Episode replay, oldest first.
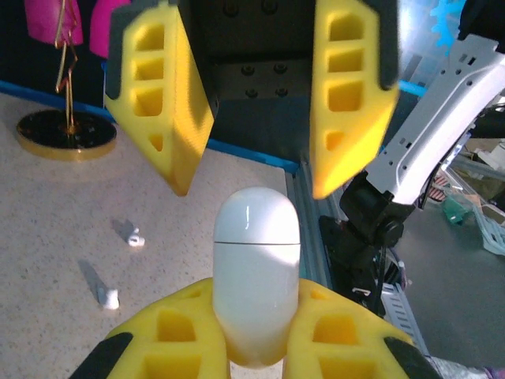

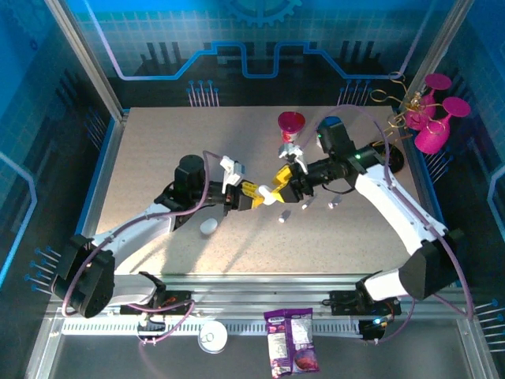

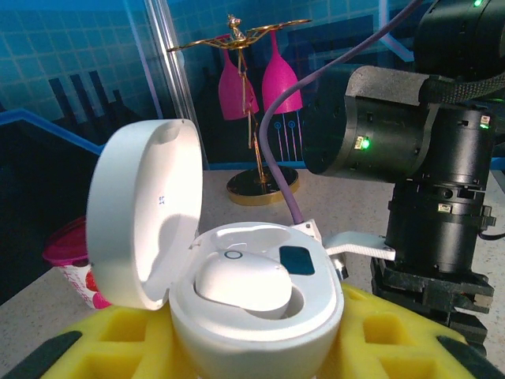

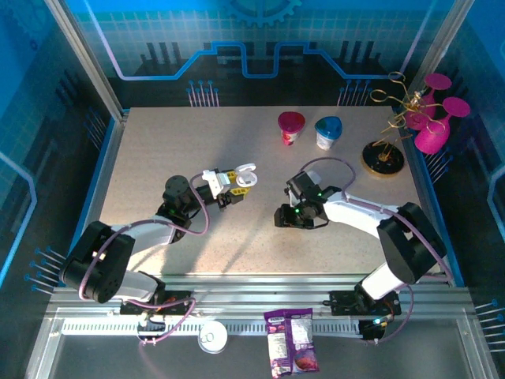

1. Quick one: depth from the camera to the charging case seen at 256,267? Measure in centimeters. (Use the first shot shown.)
approximately 6.6 centimetres
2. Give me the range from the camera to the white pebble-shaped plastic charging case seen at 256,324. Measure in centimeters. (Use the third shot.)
approximately 5.6 centimetres
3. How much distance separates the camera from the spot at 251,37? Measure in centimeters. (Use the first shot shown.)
approximately 13.7 centimetres
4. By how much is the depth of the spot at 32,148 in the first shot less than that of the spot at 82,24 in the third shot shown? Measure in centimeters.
9.5 centimetres
